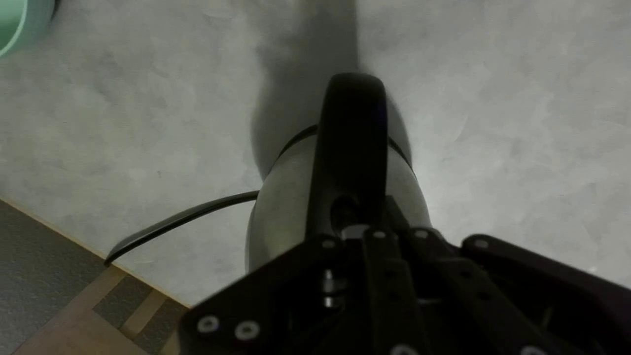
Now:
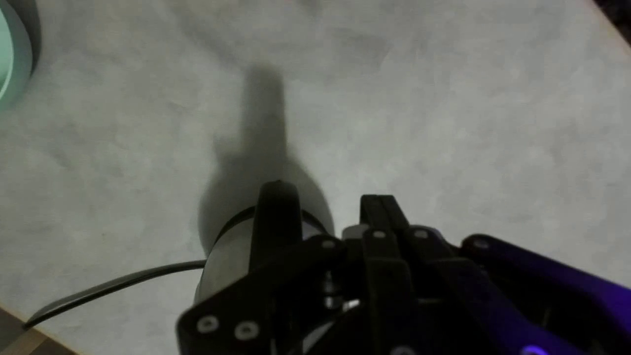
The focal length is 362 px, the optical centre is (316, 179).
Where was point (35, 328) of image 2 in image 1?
[114, 265]
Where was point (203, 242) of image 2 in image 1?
[259, 175]
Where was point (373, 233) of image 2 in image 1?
on the gripper
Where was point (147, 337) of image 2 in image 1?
[216, 273]
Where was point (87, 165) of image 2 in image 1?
[131, 98]
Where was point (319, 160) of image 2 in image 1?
[384, 69]
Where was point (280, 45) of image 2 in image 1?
out of view
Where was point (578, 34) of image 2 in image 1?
out of view
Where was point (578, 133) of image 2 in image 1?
out of view
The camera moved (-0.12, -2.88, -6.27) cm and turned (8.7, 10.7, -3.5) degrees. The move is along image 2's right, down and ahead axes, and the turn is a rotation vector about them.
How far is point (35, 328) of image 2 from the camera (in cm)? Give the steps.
Same point in image 1: (114, 265)
Lens distortion: small
With the camera's turn undone = (114, 265) rotated by (-8.7, -10.7, 3.5) degrees = (-9, 326)
Disparity in x = -9 - 35 = -44 px
Pixels from centre = -9 - 316 = -325 px
Depth = (focal length * move right - pixels from centre * move ahead) / disparity = (362 * (-0.12) - (-325) * (-6.27)) / (-44) = (-43.44 - 2037.75) / (-44) = -2081.19 / (-44) = 47.3 cm
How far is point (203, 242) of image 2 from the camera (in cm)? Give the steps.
Same point in image 1: (259, 175)
Lens distortion: small
With the camera's turn undone = (259, 175) rotated by (-8.7, -10.7, 3.5) degrees = (184, 226)
Disparity in x = 184 - 203 = -19 px
Pixels from centre = 184 - 316 = -132 px
Depth = (focal length * move right - pixels from centre * move ahead) / disparity = (362 * (-0.12) - (-132) * (-6.27)) / (-19) = (-43.44 - 827.64) / (-19) = -871.08 / (-19) = 45.8 cm
